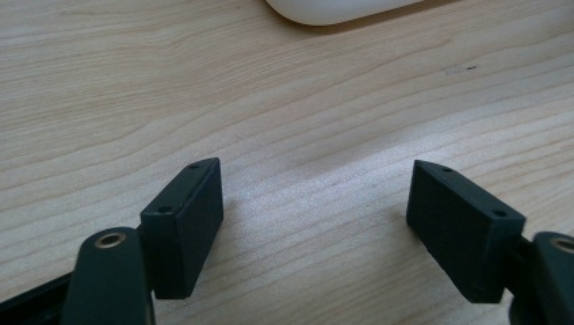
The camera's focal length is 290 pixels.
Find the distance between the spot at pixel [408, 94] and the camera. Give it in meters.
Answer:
I'd estimate 0.135 meters.
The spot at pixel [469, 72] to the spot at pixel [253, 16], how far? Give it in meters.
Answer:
That's roughly 0.115 meters.
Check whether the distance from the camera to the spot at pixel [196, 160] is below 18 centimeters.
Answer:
yep
